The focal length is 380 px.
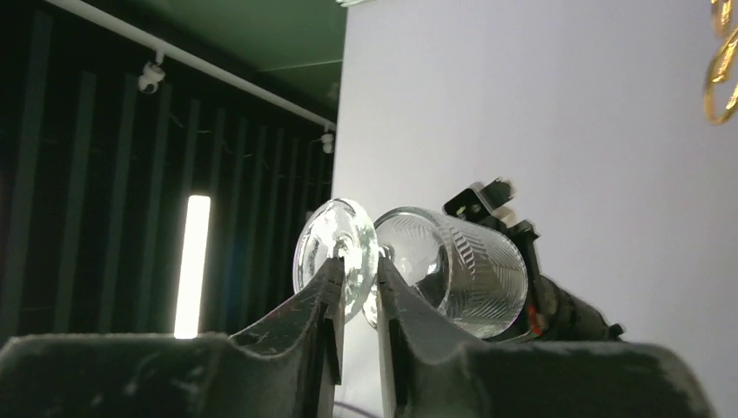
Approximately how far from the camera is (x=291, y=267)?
8.182 ft

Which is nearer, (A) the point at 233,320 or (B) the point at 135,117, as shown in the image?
(B) the point at 135,117

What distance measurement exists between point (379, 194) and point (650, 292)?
1.747 ft

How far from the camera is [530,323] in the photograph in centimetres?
25.6

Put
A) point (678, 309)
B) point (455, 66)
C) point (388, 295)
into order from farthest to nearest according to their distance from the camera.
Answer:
point (455, 66)
point (678, 309)
point (388, 295)

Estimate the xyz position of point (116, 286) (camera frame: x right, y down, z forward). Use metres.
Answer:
(-1.108, 0.327, 1.630)

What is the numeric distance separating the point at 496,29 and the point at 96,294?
1.740 m

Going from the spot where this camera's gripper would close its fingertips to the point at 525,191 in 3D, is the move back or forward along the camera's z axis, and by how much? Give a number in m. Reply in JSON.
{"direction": "forward", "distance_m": 0.557}

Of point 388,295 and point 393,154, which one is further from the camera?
point 393,154

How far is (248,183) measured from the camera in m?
2.141

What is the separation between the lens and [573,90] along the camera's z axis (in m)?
0.673

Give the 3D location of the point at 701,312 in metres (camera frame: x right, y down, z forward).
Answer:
(0.510, 0.155, 0.572)

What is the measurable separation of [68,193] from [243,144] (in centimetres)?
85.6

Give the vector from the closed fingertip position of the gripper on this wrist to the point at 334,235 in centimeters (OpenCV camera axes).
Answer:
(-1.1, -1.0, 1.2)

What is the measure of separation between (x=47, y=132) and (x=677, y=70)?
1.861 m

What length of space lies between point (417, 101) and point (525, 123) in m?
0.233

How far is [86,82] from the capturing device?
1436 mm

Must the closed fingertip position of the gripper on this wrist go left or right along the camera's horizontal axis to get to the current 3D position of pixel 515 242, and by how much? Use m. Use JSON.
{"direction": "right", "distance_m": 0.119}

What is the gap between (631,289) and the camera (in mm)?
617

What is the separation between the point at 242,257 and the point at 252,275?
145mm

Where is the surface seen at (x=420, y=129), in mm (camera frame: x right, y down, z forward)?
(112, -178, 817)

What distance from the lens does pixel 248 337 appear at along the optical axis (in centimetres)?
7.2

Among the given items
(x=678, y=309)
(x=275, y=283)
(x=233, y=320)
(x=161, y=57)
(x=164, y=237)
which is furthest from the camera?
(x=275, y=283)

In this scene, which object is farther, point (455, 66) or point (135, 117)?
point (135, 117)

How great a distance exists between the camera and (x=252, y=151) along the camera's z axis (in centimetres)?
214.9

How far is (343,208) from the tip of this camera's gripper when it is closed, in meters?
0.025

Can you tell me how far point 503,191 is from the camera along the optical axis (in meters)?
0.353
